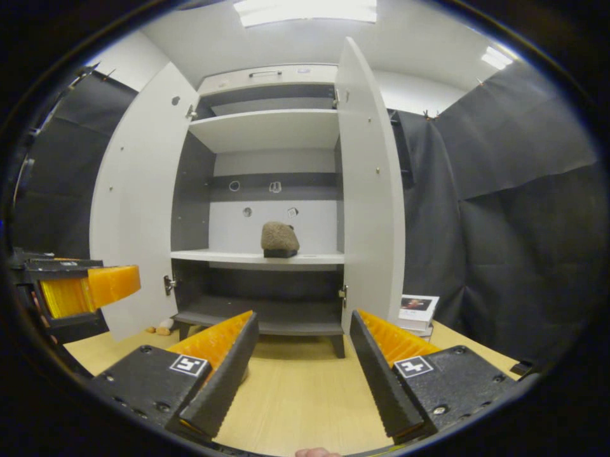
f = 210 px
Comparing pixel (205, 148) with pixel (367, 228), the nearer to the camera is pixel (367, 228).
In the depth comparison of pixel (199, 95) and pixel (424, 176), the closer one is pixel (199, 95).
Depth comparison of pixel (381, 325) and pixel (211, 188): the farther is pixel (211, 188).
From the viewpoint of this photo, pixel (431, 231) is 1.021 m away.
Between pixel (211, 188) and pixel (205, 148), the distance is 0.191 m.
